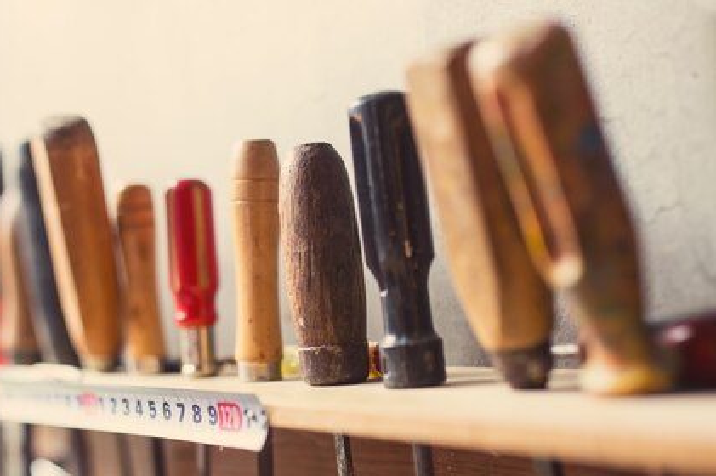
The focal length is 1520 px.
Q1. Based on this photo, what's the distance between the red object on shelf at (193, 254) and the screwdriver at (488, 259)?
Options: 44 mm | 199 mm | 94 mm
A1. 199 mm

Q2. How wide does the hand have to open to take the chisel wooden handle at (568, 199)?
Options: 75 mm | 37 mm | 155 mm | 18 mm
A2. 37 mm

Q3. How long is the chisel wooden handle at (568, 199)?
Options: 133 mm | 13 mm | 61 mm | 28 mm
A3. 133 mm

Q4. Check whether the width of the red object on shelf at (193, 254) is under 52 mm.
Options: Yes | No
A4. Yes

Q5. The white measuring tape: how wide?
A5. 21 mm

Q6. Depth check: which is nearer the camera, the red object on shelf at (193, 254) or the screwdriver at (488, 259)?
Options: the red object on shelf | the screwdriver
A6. the screwdriver

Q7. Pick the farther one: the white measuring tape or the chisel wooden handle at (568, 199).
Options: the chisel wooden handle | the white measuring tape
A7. the white measuring tape

